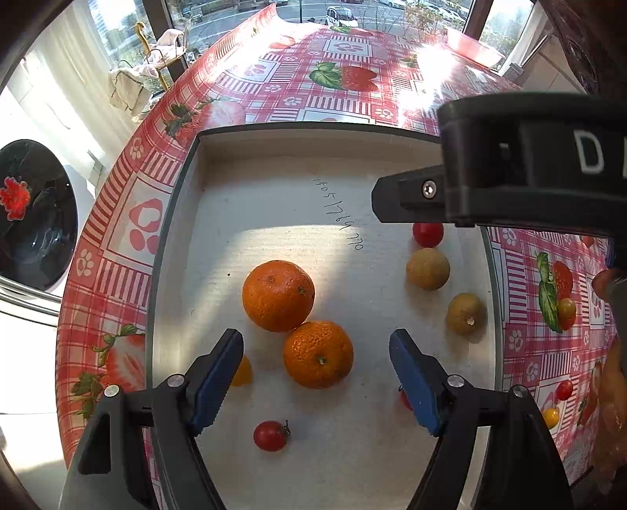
The point at x=350, y=363 sits 11.6 centimetres from the camera.
Of the point at x=147, y=194 and the point at x=177, y=396, the more remote from the camera is the point at x=147, y=194.
Comparing the point at x=392, y=119 with the point at x=406, y=241, the object at greater depth is the point at x=392, y=119.
From the viewpoint of this photo, the point at x=432, y=157 is 17.0 centimetres away.
The Euclidean distance from the point at x=177, y=114 to the point at x=432, y=157 measures 23.3 centimetres.
